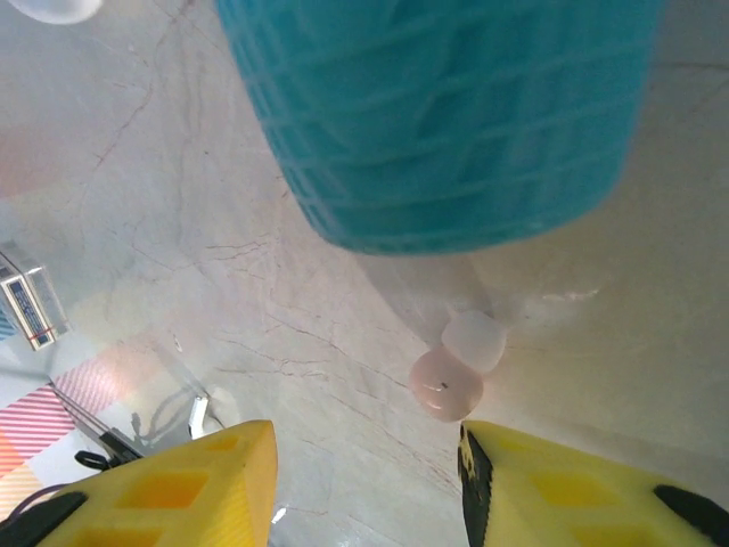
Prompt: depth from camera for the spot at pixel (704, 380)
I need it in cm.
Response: Roughly 7.1 cm.

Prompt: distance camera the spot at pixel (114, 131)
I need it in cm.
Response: Roughly 15.7 cm.

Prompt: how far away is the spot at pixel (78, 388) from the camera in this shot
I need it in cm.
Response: Roughly 48.9 cm.

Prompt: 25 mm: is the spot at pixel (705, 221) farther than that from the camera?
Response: Yes.

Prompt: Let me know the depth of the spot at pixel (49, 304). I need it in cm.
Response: Roughly 37.6 cm.

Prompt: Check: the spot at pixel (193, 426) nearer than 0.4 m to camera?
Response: Yes.

